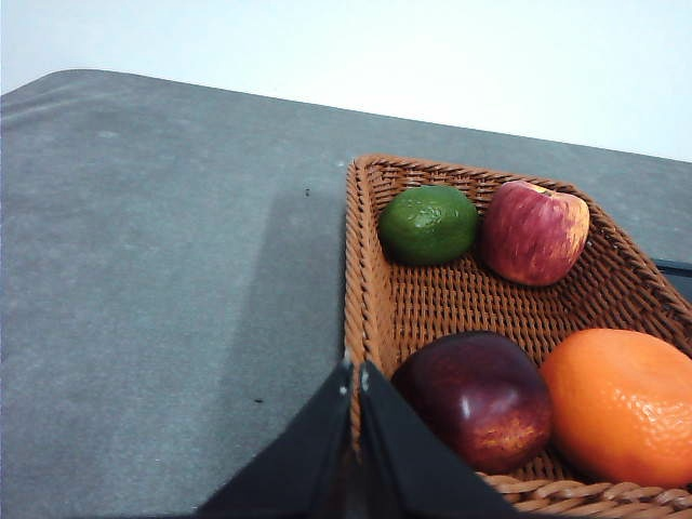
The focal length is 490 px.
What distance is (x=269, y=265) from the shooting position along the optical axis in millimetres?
357

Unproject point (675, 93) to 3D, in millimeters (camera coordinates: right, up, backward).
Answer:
(446, 234, -698)

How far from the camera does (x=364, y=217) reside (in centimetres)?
30.3

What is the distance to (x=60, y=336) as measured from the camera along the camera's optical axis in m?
0.270

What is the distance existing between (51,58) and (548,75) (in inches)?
26.83

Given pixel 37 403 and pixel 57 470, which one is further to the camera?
pixel 37 403

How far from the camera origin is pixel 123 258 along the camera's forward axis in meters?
0.336

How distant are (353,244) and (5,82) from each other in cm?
68.4

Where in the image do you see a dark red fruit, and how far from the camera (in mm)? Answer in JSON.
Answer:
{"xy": [477, 398], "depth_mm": 191}

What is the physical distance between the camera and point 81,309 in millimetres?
290

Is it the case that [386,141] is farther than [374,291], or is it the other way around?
[386,141]

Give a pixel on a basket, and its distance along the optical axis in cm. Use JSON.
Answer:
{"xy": [433, 308], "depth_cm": 32.5}

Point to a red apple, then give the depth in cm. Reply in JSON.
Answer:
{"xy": [535, 231], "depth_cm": 32.7}

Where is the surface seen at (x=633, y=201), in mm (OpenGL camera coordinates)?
(323, 68, -585)

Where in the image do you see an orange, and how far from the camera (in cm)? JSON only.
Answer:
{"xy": [623, 407], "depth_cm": 20.4}

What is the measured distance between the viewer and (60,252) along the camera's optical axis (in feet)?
1.084

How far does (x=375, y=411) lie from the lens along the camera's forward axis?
0.098 m

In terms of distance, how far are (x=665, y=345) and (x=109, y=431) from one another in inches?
10.33

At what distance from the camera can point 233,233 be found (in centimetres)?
38.7

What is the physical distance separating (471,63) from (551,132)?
16.4 centimetres
